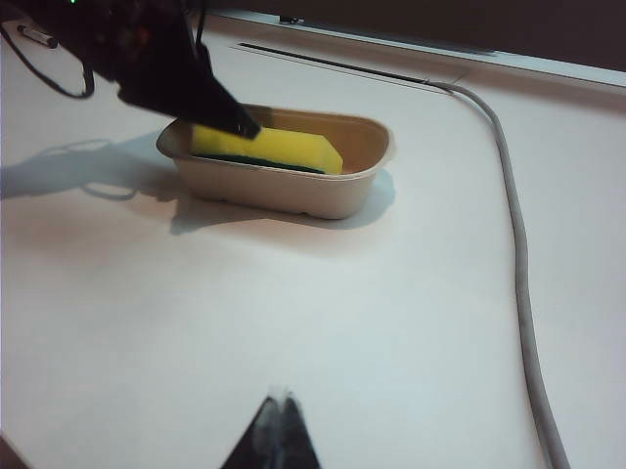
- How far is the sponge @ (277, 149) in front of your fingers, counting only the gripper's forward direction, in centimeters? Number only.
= 26
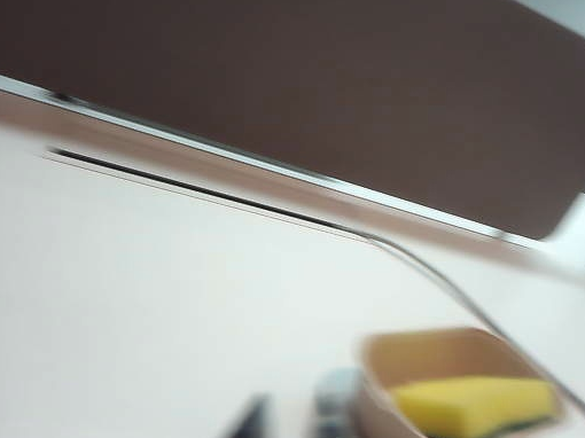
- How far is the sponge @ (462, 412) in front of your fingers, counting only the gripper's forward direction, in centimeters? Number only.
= 17
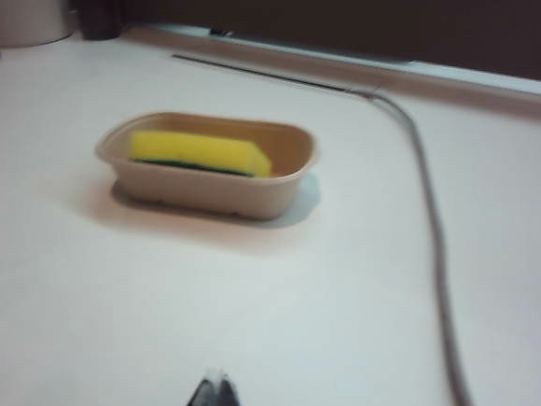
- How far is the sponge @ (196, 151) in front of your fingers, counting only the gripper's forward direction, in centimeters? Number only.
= 26
